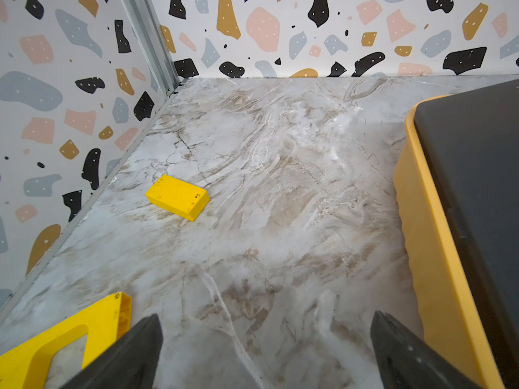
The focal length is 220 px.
The estimated distance from the yellow box at <184, 199> to the yellow bin at <454, 334> is 22cm.
The physical width of the yellow box at <184, 199> comes out to 3cm.
In this image, the depth of the yellow bin is roughly 10cm.
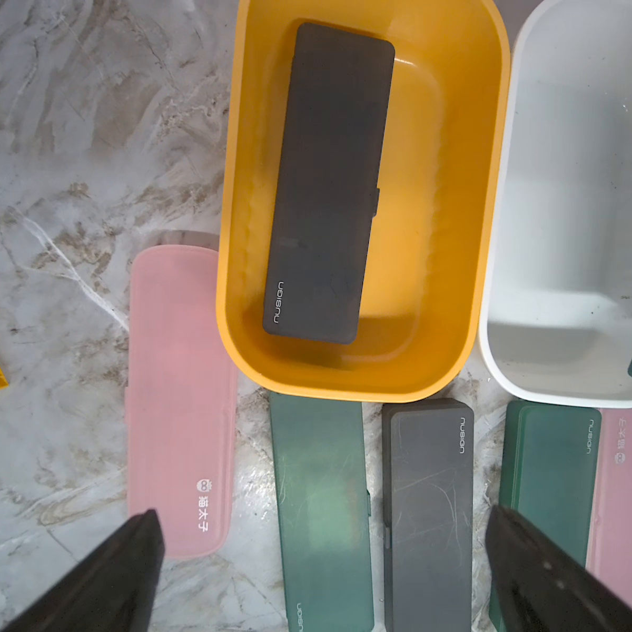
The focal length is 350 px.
The estimated distance from the black case at <342, 64> to the yellow bin at <409, 352> is 19cm.
The physical width of the black case at <342, 64> comes out to 7cm.
In this image, the depth of the pink pencil case at <184, 374> is roughly 26cm.
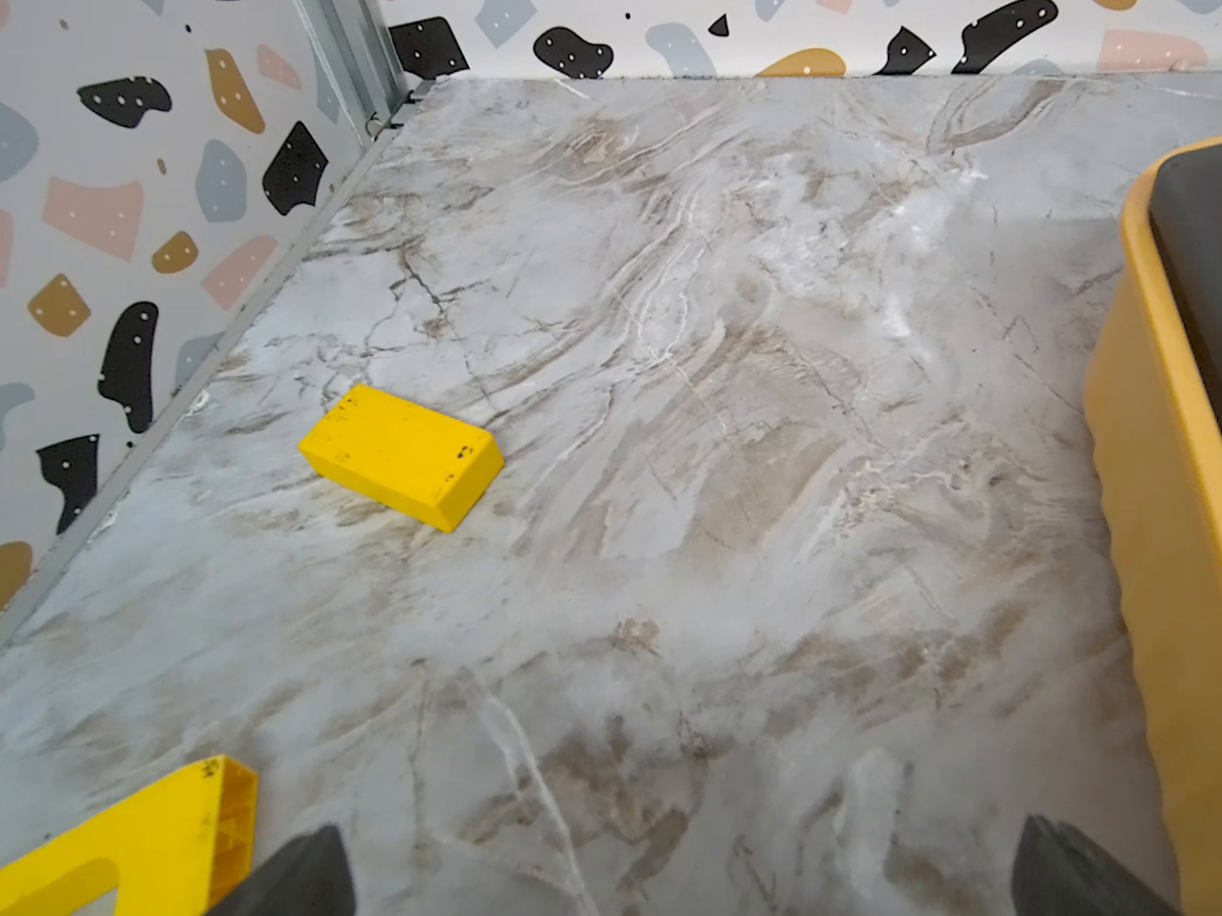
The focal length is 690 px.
In this image, the depth of the yellow box at <423, 462> is roughly 22cm.
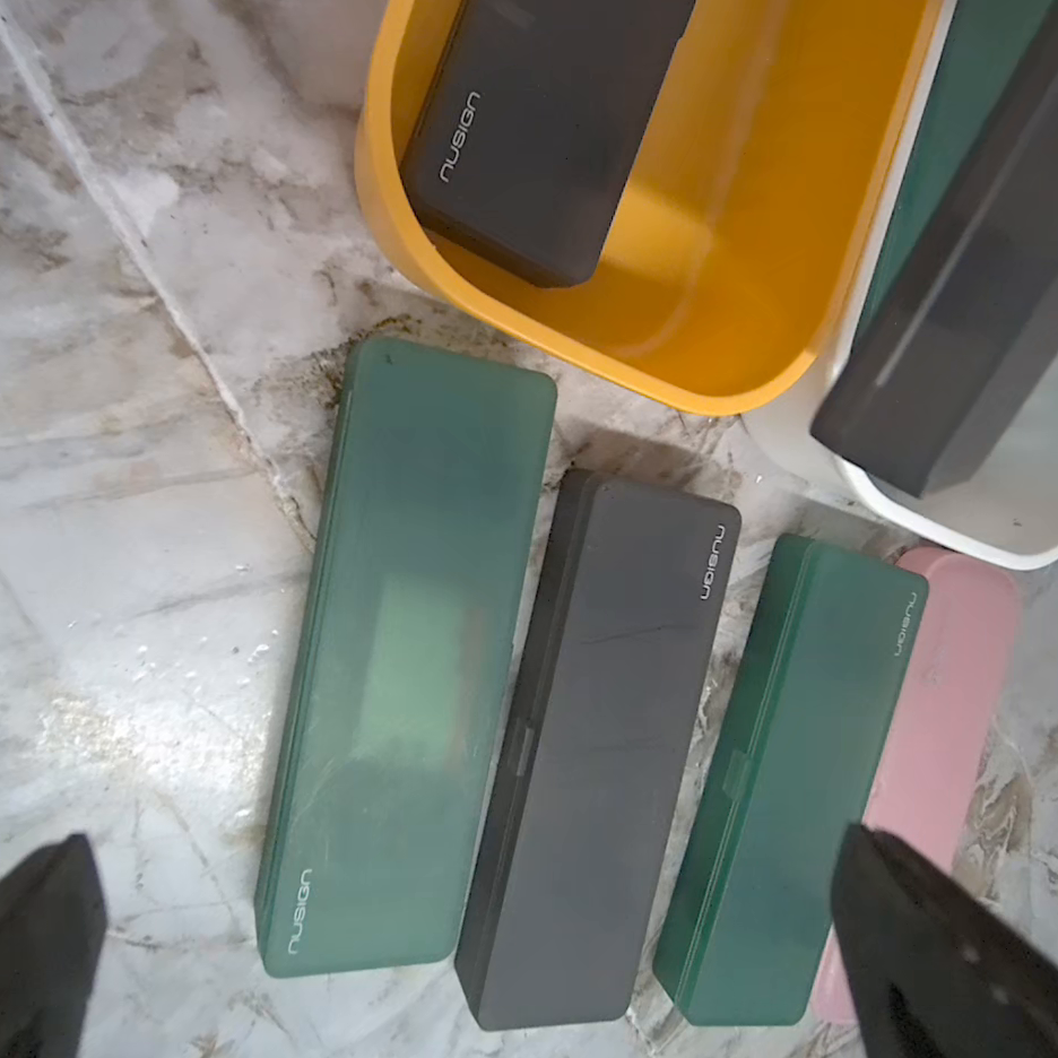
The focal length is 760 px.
In this image, the depth of the yellow bin is roughly 28cm.
